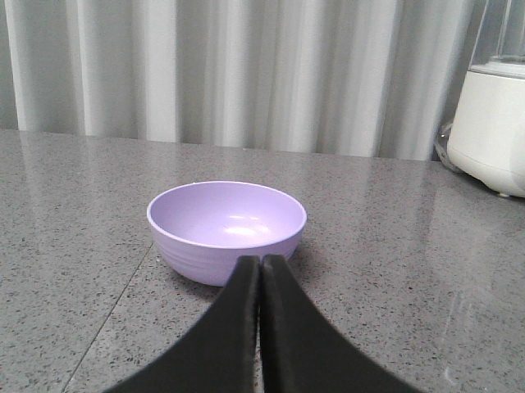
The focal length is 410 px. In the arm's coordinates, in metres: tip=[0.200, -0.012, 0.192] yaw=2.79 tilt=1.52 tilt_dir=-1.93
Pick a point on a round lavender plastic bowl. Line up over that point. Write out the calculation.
Round lavender plastic bowl: at (207, 224)
Spot straight below the gripper: below the image
Gap right in the image: about -0.041 m
Gap up in the image: about 0.249 m
Image right, in the arm's axes = (cos(yaw), sin(yaw)) = (cos(2.79), sin(2.79)) = (-0.939, 0.344)
Image up, in the arm's axes = (-sin(yaw), cos(yaw)) = (-0.344, -0.939)
Move = gap right * image right + gap up * image up = -0.041 * (-0.939, 0.344) + 0.249 * (-0.344, -0.939) = (-0.047, -0.248) m
New position = tip + move = (0.200, -0.012) + (-0.047, -0.248) = (0.153, -0.260) m
Length of the move = sqrt((-0.047)^2 + (-0.248)^2) = 0.252 m
Lined up already (within 0.02 m)? 0.252 >= 0.02, so no
